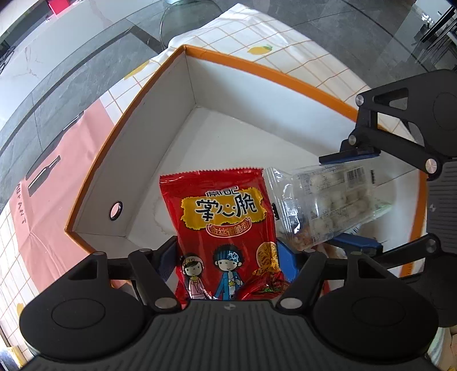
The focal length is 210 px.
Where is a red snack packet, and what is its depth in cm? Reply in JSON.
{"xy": [225, 228], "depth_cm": 13.7}
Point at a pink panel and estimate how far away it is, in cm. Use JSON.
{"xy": [57, 171], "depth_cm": 26.6}
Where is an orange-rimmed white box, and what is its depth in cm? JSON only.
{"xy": [136, 160], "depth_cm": 21.0}
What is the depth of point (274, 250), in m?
0.134
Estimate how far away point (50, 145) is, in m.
0.281
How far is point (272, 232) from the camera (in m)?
0.141
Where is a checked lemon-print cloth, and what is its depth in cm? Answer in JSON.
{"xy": [257, 34], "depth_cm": 33.3}
